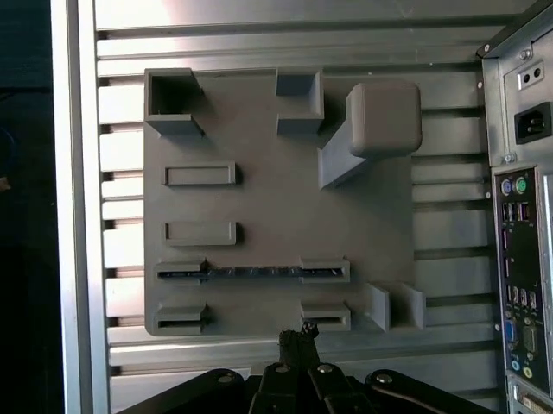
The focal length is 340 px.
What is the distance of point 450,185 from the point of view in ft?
0.94

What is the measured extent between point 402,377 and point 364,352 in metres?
0.19

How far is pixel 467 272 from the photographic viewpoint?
0.936 feet

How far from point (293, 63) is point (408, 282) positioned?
20.5 cm

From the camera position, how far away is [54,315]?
41.83 inches

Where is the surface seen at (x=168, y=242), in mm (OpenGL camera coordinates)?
(-82, -24, -261)

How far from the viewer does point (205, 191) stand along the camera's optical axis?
0.899 feet

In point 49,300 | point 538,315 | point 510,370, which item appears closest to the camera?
point 538,315

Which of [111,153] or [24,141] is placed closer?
[111,153]

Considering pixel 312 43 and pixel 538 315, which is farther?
pixel 312 43

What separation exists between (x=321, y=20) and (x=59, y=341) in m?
1.20

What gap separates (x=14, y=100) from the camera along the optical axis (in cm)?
108.7

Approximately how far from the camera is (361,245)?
277 millimetres

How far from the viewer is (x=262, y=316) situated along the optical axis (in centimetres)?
27.3

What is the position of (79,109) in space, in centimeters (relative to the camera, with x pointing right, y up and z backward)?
(-16.3, 8.6, -28.2)

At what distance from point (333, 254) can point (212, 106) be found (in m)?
0.15

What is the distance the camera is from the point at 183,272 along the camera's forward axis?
0.25m

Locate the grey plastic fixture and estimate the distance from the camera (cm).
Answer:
[260, 197], 27.5 cm
